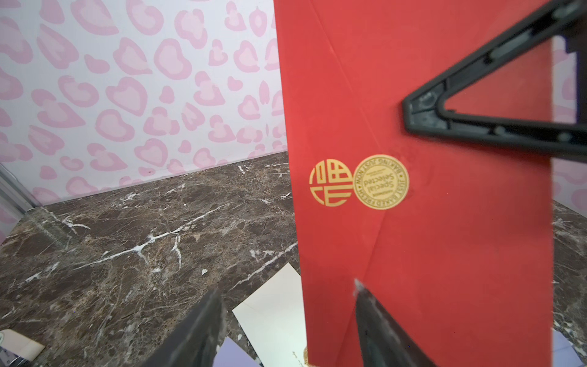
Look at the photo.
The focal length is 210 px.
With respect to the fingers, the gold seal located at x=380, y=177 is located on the right.
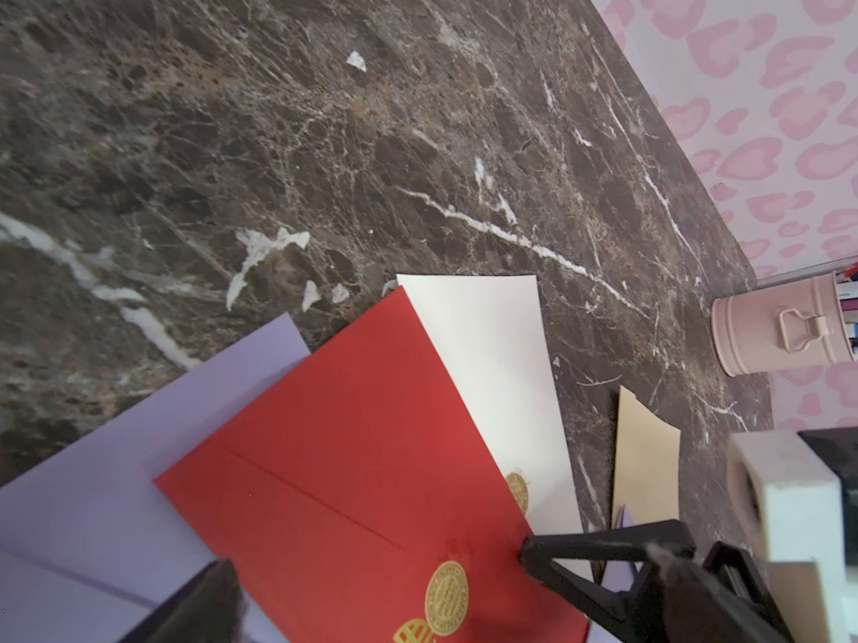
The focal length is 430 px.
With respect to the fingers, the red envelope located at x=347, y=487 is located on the left.
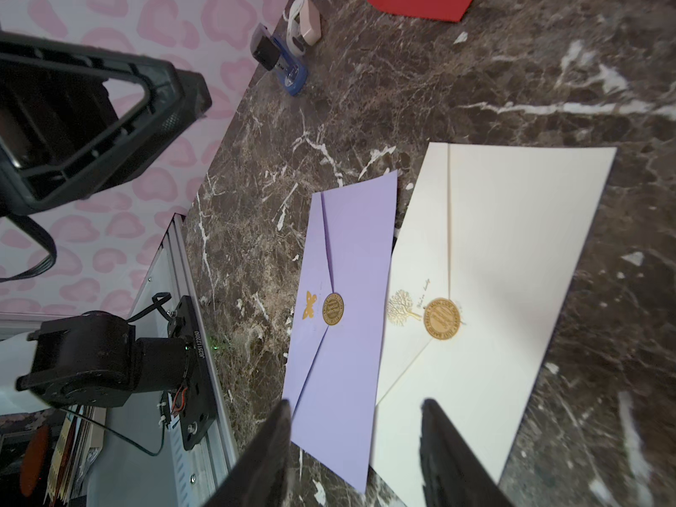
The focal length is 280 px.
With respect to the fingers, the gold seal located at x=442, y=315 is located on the right.
